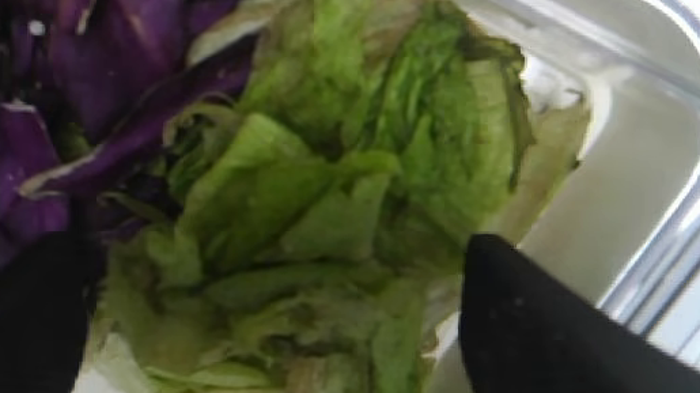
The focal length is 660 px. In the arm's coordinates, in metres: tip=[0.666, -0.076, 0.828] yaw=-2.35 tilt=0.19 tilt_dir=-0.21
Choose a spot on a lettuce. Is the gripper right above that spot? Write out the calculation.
Lettuce: pixel (352, 204)
Where the gripper would land: (276, 270)
Offset right in the image ~ 0.014 m
Offset up in the image ~ 0.015 m
Image right, in the arm's axes = (cos(yaw), sin(yaw)) = (cos(-2.35), sin(-2.35)) = (-0.703, -0.711)
Image up, in the arm's axes = (-sin(yaw), cos(yaw)) = (0.711, -0.703)
Move = offset right * image right + offset up * image up = 0.014 * (-0.703, -0.711) + 0.015 * (0.711, -0.703) = (0.001, -0.020) m
Goal = tip + move = (0.666, -0.076) + (0.001, -0.020) = (0.667, -0.096) m
Distance to move = sqrt(0.001**2 + (-0.020)**2) = 0.02002 m
Lined up (within 0.02 m)? 0.02002 >= 0.02, so no
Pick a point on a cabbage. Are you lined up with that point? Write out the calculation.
Cabbage: pixel (0, 70)
Where the gripper would land: (276, 270)
Offset right in the image ~ -0.062 m
Offset up in the image ~ 0.033 m
Image right, in the arm's axes = (cos(yaw), sin(yaw)) = (cos(-2.35), sin(-2.35)) = (-0.703, -0.711)
Image up, in the arm's axes = (-sin(yaw), cos(yaw)) = (0.711, -0.703)
Move = offset right * image right + offset up * image up = -0.062 * (-0.703, -0.711) + 0.033 * (0.711, -0.703) = (0.067, 0.021) m
Goal = tip + move = (0.666, -0.076) + (0.067, 0.021) = (0.733, -0.055) m
Distance to move = sqrt(0.067**2 + 0.021**2) = 0.070 m
Lined up (within 0.02 m)? 0.070 >= 0.02, so no
